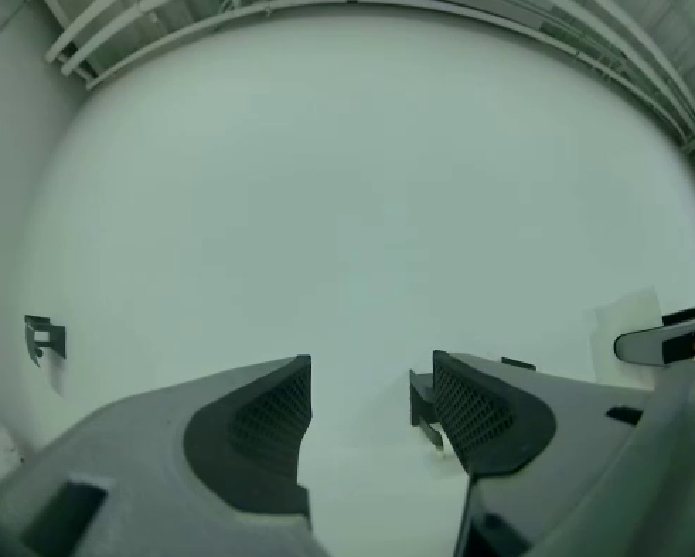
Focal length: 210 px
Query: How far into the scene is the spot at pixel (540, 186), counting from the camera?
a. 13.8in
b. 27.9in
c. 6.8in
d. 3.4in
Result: a
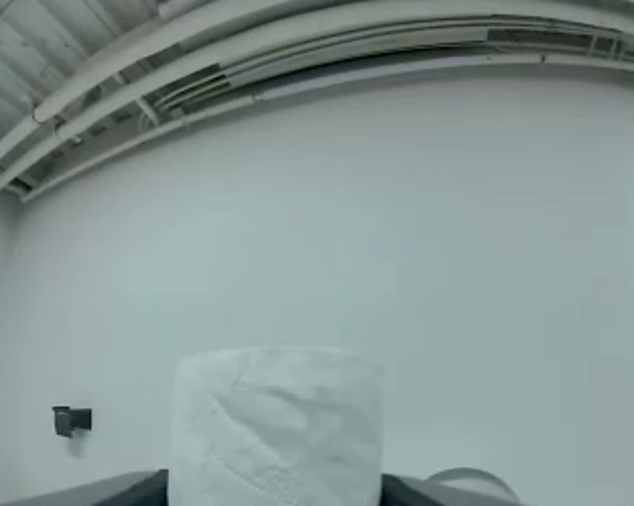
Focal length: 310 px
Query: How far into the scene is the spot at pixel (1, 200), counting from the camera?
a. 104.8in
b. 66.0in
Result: b
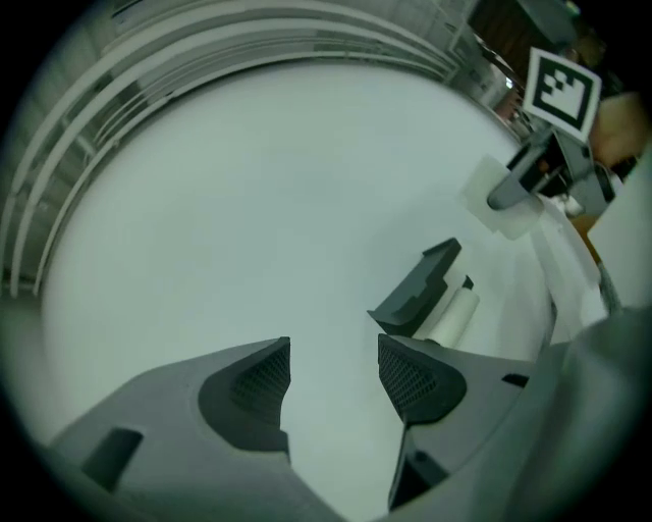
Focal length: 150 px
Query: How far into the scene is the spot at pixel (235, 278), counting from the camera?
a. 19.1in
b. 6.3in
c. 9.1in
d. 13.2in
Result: c
